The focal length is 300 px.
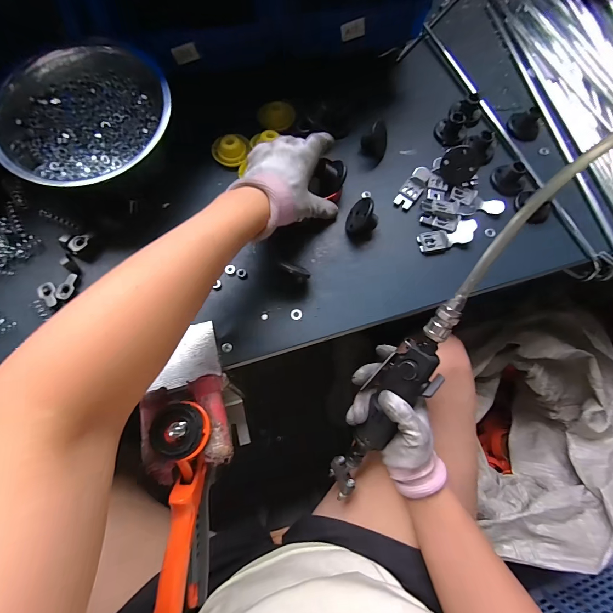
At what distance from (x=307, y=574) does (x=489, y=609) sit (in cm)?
17.3

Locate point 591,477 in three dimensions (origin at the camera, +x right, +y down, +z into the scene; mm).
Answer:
(421, 253, 450)

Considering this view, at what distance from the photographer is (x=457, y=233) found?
0.38 m

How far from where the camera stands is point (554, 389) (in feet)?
1.75

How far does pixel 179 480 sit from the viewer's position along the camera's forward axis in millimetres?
274

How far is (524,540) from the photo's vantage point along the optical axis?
432mm

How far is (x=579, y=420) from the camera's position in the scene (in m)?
0.50

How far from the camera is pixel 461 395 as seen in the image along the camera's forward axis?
376 millimetres

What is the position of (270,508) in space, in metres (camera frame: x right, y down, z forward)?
(-0.084, 0.471, 0.713)

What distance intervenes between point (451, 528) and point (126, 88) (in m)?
0.62

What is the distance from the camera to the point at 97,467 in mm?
177

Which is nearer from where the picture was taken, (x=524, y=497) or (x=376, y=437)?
(x=376, y=437)

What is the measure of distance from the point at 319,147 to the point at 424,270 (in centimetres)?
18.2

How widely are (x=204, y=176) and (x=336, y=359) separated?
55.1 centimetres

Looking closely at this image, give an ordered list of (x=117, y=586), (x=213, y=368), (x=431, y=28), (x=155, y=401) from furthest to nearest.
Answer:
(x=431, y=28)
(x=117, y=586)
(x=213, y=368)
(x=155, y=401)

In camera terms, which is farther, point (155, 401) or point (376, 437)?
point (376, 437)

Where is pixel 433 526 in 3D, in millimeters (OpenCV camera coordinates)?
(133, 230, 319)

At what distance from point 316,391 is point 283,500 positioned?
0.863 feet

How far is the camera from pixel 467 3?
20.19 inches

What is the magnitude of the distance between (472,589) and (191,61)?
668 mm

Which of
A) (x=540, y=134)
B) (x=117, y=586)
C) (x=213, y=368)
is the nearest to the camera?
(x=213, y=368)

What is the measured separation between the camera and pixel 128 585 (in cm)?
35.8
